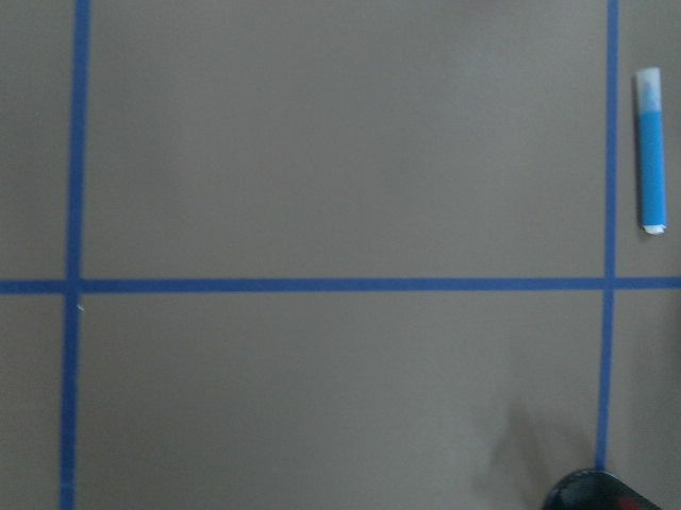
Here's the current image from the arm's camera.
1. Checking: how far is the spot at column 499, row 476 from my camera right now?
About 38.5 cm
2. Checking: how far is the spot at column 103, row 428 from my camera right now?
About 33.6 cm
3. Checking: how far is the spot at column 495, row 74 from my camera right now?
About 37.9 cm
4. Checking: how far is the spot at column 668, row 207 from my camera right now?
About 40.6 cm
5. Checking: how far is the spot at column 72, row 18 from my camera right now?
About 32.8 cm
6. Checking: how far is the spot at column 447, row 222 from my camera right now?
About 37.4 cm
